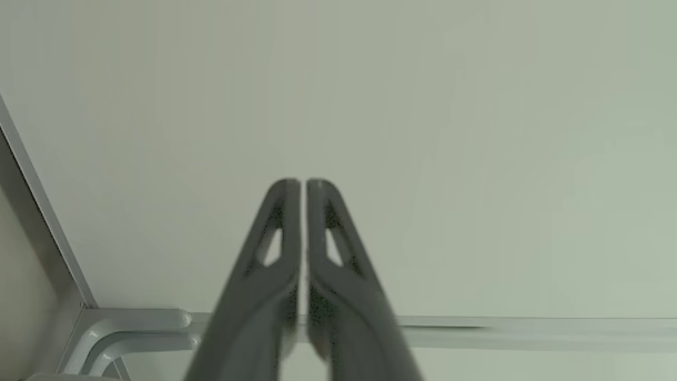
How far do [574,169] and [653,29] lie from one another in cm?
18.6

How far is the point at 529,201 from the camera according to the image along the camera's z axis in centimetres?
72.5

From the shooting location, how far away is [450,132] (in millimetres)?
656

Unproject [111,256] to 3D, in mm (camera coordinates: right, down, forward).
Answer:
(-342, 99, 801)

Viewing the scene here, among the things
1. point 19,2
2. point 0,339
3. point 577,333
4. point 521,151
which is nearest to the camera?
point 19,2

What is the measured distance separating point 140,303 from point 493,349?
0.580 metres

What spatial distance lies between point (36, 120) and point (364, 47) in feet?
1.364

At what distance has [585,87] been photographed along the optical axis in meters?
0.611

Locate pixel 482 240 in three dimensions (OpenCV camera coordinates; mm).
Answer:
(198, 67, 772)

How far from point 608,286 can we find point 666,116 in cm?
30.0

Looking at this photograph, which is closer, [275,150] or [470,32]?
[470,32]

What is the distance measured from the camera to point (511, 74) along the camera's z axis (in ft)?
1.979

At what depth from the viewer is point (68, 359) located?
83.1 centimetres

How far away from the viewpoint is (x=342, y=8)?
21.82 inches

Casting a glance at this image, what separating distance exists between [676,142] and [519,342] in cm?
39.9

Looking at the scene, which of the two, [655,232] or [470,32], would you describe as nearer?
[470,32]

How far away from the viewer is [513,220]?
74.7 centimetres

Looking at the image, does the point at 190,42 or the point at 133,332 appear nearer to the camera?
the point at 190,42

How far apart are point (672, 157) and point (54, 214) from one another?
804mm

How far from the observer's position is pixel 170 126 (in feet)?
2.131

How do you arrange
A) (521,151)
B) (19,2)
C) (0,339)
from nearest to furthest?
(19,2) < (521,151) < (0,339)

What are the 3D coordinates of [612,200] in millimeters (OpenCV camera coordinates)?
(346, 11, 718)

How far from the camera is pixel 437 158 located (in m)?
0.681
